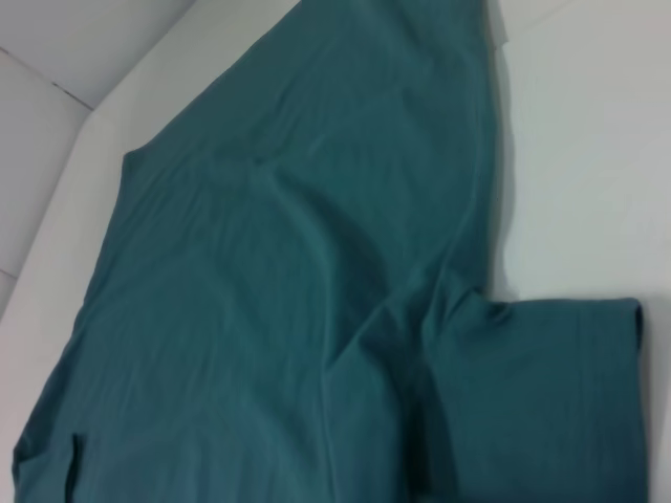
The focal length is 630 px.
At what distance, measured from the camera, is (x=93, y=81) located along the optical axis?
3.776ft

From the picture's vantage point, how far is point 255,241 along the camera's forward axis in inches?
18.85

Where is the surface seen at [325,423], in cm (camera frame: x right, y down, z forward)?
(-0.8, 8.5, 31.8)

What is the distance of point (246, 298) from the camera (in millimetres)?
444

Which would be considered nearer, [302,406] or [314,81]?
[302,406]

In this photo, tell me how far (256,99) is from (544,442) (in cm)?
47.0

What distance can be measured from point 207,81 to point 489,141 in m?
0.522

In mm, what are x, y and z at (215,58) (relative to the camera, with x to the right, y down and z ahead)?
(-157, -245, 799)

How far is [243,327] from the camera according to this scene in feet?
1.403

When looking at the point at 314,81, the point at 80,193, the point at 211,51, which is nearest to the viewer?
the point at 314,81

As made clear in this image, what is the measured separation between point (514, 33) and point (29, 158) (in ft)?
3.122

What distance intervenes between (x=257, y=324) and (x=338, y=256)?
77mm

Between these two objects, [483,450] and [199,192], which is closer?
[483,450]

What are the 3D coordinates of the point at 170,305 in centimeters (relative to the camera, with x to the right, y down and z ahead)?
(-14.2, 4.3, 53.0)

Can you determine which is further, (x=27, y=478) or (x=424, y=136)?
(x=27, y=478)

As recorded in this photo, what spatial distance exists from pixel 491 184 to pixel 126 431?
325 millimetres

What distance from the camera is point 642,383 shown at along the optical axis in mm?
230

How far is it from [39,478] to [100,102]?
824 mm

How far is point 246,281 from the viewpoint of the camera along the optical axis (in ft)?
1.497

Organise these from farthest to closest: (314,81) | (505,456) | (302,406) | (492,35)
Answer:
(314,81), (492,35), (302,406), (505,456)

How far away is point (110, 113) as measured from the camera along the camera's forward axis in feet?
3.538

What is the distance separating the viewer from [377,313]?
32.8 centimetres

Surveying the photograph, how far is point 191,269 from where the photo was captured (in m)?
0.536
